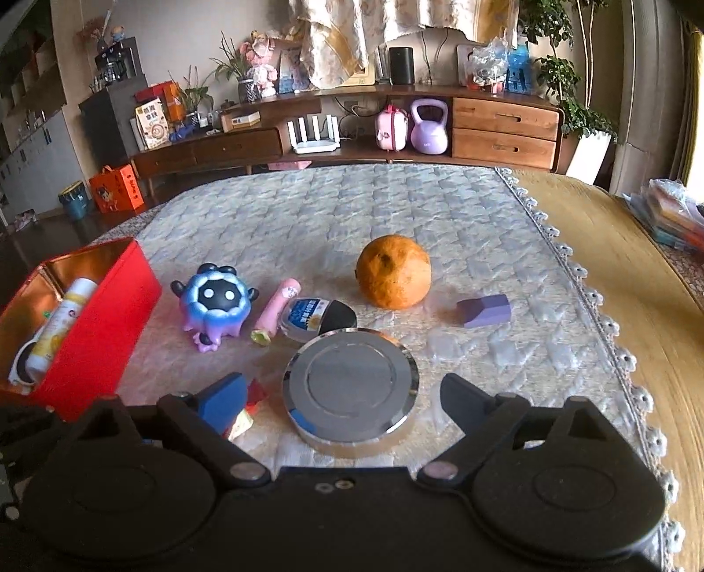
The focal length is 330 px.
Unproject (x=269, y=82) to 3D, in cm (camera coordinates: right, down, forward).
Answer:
(-43.0, -122.3, 150.9)

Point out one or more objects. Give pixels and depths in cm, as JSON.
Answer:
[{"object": "pink tube", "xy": [277, 314], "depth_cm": 23.0}, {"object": "small jar", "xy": [317, 319], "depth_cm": 21.9}, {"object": "round silver tin", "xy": [349, 387], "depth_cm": 16.8}, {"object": "wooden sideboard", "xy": [502, 127], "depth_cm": 117.1}, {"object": "blue-pink toy", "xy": [216, 303], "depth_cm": 20.7}, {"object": "purple block", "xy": [483, 309], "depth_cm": 20.9}]

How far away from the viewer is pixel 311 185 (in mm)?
427

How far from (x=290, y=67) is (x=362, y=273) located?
180.6cm

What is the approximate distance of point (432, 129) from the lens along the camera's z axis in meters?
1.294

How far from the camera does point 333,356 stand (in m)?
0.183

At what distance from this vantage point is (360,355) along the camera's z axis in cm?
18.1

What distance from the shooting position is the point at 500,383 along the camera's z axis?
7.20 inches

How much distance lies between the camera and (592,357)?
18.3cm

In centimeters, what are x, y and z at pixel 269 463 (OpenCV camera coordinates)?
(-4.2, 9.0, 16.2)

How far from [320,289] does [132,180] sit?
217.8 cm

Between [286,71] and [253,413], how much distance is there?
1.891 m

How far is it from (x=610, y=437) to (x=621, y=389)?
0.517 feet

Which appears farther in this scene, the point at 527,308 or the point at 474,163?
the point at 474,163

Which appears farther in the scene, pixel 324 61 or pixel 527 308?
pixel 324 61

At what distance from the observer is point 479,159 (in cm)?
131.1

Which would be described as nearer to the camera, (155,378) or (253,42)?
(155,378)

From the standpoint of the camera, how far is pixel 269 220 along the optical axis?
365 mm
